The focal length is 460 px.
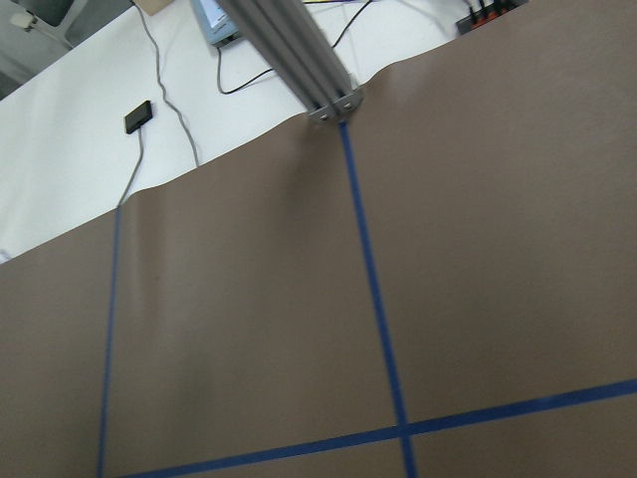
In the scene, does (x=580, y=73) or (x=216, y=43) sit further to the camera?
(x=216, y=43)

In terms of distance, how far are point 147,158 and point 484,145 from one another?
685 mm

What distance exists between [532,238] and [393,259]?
0.443ft

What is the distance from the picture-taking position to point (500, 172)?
45.9cm

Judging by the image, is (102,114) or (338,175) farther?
(102,114)

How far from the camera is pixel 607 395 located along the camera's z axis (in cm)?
36.0

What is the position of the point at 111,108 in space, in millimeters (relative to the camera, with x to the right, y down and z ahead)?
(-475, -297, 1054)

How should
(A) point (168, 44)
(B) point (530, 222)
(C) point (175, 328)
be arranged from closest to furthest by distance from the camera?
(B) point (530, 222), (C) point (175, 328), (A) point (168, 44)

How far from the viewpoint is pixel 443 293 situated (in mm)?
447

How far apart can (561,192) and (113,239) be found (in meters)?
0.62

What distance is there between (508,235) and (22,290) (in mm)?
785

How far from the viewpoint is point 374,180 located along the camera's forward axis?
52.5cm

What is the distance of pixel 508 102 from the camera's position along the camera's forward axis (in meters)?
0.48

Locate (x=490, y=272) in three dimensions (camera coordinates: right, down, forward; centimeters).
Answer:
(16.2, 3.3, 43.3)

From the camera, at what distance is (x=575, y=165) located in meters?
0.43

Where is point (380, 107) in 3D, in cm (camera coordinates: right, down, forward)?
(7.5, -15.7, 55.5)

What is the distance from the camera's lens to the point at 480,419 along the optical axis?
39.6 cm

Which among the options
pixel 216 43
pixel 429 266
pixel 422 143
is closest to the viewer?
pixel 429 266

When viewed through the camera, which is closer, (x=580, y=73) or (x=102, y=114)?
(x=580, y=73)

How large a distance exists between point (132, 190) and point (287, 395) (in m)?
0.60

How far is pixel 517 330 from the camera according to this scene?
0.41 meters

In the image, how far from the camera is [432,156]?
0.50 meters

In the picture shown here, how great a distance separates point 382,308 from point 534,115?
0.814ft
